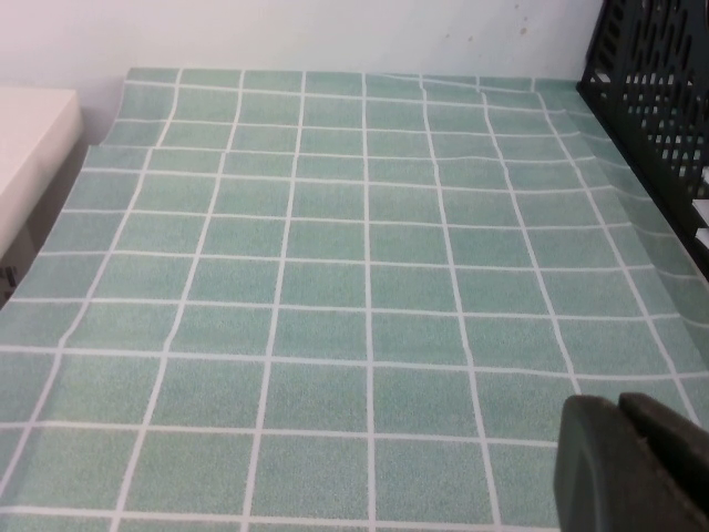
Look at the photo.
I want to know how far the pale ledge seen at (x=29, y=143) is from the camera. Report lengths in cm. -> I'd estimate 46.9 cm.
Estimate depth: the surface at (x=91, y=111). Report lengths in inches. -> Maybe 23.1 in.
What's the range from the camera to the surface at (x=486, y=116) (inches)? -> Around 21.3 in.
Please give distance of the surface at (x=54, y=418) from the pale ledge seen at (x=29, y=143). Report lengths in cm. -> Just about 25.3 cm.
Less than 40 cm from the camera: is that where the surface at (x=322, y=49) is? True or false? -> False.
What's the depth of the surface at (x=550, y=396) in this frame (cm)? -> Roughly 31.5 cm.
